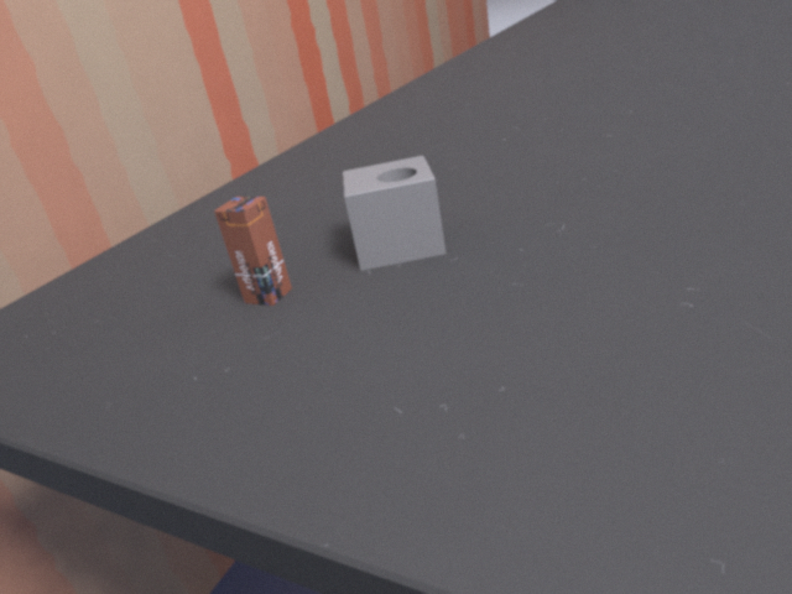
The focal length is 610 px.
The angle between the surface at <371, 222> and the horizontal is 90°.
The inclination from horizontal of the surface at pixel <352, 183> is 0°.
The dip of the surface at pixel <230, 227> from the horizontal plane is 90°.
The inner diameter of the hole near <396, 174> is 2.9 cm.
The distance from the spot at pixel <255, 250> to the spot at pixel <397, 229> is 9.7 cm.
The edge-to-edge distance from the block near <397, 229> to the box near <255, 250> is 4.9 cm.
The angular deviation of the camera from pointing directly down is 61°.
